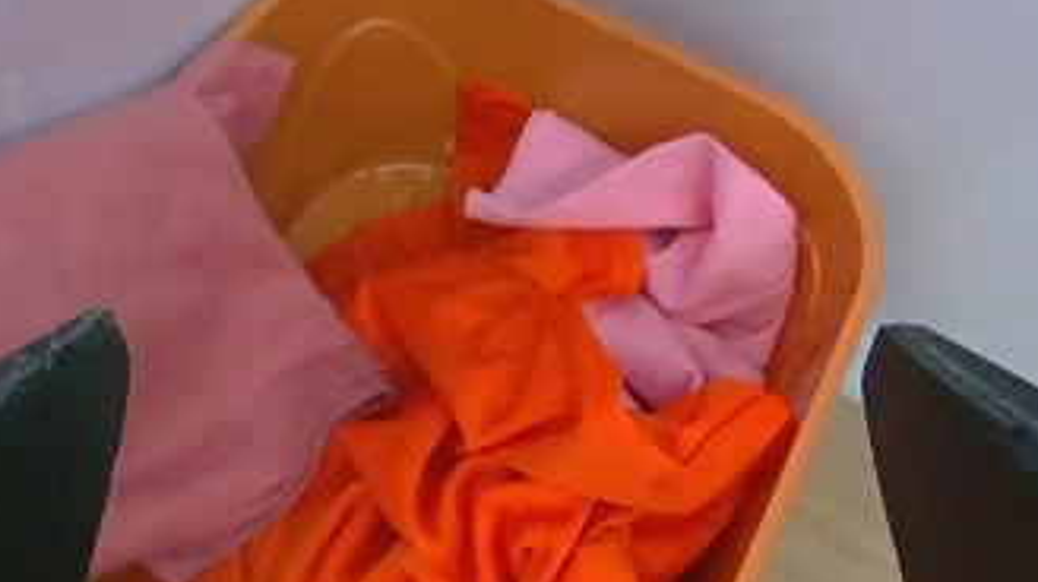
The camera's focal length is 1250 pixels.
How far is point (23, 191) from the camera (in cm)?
41.6
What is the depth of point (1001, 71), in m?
0.48
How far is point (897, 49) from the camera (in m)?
0.50
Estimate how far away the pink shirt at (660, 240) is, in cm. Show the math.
True span ≈ 14.9 cm
Edges: (543, 112), (767, 358)
Span in pixels = √((767 − 543)² + (358 − 112)²) = 333 px
Depth = focal length × true span ÷ span in pixels = 1250 × 14.9 ÷ 333 = 55.9 cm
